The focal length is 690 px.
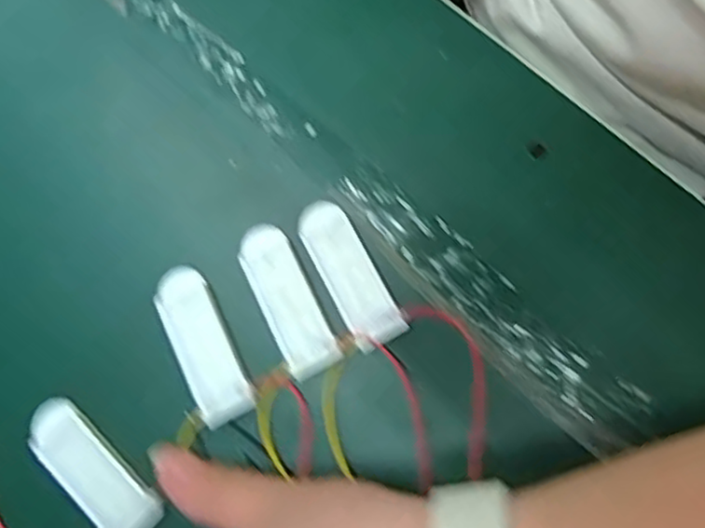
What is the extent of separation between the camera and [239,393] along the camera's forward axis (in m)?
0.270

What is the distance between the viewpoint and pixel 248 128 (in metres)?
0.293

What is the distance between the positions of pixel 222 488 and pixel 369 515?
0.067 metres

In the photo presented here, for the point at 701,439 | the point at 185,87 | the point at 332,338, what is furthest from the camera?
the point at 185,87

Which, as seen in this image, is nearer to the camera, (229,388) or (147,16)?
(229,388)

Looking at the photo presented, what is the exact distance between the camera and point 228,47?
298 millimetres

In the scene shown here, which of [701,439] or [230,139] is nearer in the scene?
[701,439]

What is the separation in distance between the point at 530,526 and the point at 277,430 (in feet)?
0.359

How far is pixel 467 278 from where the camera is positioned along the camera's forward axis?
0.269 meters

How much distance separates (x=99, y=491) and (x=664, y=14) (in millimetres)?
276

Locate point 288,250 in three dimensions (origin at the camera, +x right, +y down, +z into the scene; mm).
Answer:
(-25, -6, 276)

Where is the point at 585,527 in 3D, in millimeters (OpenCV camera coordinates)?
(62, 69, 188)

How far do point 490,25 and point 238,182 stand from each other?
0.152m

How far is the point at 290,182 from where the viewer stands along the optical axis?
0.936ft

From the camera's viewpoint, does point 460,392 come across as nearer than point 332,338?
No

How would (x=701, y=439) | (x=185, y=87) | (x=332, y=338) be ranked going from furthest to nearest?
1. (x=185, y=87)
2. (x=332, y=338)
3. (x=701, y=439)

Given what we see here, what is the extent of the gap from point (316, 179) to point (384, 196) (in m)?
0.029

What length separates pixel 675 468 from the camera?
0.199 m

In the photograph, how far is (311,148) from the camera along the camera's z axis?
28.8 centimetres

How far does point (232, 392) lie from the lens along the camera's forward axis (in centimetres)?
27.0

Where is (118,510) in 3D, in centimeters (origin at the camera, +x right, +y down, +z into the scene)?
(-8.4, 8.8, 26.9)

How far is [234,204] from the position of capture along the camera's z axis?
290 millimetres

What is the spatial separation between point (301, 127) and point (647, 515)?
0.624ft
